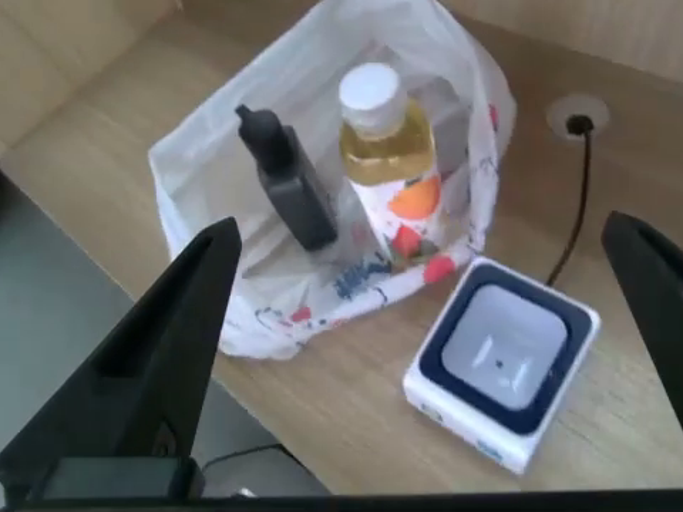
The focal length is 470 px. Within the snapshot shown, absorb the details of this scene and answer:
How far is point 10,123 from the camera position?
630mm

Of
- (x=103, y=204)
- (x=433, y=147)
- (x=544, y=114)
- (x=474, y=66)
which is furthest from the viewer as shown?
(x=103, y=204)

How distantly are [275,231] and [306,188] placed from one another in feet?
0.316

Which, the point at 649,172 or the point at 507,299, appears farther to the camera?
the point at 649,172

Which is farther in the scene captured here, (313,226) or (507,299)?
(313,226)

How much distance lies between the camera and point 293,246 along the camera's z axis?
1.467ft

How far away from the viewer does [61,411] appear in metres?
0.075

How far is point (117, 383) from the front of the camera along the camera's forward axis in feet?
0.258

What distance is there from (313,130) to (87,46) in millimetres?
397

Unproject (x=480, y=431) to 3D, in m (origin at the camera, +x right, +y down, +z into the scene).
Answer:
(0.086, 0.109, 0.281)

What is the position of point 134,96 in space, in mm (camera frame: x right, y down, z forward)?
(-270, -211, 637)

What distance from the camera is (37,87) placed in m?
0.632

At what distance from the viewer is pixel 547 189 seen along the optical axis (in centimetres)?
41.4

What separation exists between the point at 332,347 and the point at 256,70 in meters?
0.246

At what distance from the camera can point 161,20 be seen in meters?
0.694

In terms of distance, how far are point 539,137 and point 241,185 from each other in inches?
11.53

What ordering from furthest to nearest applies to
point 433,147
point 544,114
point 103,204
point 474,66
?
point 103,204 > point 544,114 > point 474,66 > point 433,147

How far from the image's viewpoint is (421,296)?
393 mm

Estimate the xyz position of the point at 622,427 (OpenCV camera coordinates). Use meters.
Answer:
(0.196, 0.120, 0.307)

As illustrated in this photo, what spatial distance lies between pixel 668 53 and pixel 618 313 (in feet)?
0.819

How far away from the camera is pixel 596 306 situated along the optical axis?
0.350m

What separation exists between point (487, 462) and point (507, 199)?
0.228 m

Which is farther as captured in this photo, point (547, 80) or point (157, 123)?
point (157, 123)
